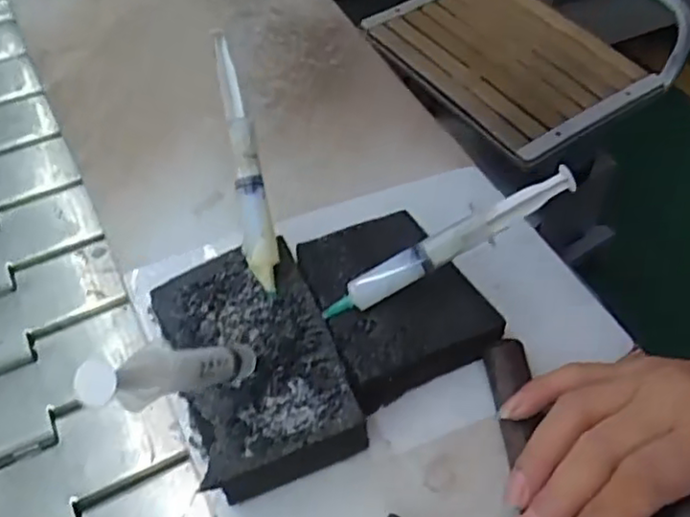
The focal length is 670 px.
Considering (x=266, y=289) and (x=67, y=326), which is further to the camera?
(x=67, y=326)

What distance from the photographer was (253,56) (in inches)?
21.13

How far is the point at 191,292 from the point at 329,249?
0.080 m

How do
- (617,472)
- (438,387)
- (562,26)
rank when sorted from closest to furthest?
(617,472), (438,387), (562,26)

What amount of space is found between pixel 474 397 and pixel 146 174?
0.274 metres

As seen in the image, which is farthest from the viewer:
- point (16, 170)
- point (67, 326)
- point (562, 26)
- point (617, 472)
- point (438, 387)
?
point (562, 26)

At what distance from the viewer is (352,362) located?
1.118 feet

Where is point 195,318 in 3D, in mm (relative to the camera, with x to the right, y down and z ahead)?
(-79, 32, 363)

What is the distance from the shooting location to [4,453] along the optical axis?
0.411m

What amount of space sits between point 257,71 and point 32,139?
20.1 cm

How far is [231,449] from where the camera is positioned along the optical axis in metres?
0.314

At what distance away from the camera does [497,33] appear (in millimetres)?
996

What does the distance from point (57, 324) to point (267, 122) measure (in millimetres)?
204

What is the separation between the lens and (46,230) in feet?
1.689

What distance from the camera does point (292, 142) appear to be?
49.2 centimetres

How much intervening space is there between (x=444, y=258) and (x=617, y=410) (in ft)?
0.370

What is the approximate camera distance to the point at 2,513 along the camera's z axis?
0.389m

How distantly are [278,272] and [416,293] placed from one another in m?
0.078

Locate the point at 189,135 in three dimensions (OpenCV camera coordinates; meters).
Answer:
(-0.110, -0.087, 0.482)

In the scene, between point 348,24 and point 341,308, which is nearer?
point 341,308

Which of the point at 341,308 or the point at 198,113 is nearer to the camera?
the point at 341,308

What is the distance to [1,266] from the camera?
19.48 inches

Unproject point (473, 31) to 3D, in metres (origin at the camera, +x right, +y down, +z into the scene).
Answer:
(0.195, -0.345, 0.998)
